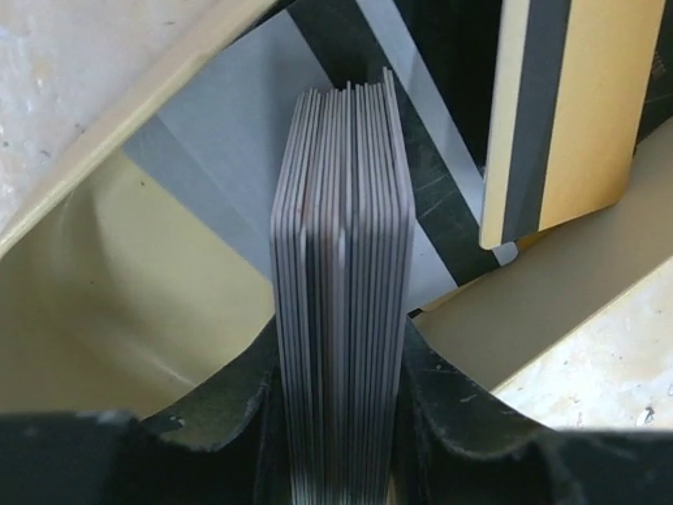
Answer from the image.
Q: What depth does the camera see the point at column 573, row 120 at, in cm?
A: 11.7cm
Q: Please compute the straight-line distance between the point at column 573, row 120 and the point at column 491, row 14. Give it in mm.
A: 28mm
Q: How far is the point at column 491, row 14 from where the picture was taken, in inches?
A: 4.5in
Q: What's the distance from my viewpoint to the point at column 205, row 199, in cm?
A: 13.0cm
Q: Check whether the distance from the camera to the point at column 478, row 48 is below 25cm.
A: yes
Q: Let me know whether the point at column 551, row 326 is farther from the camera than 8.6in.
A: no
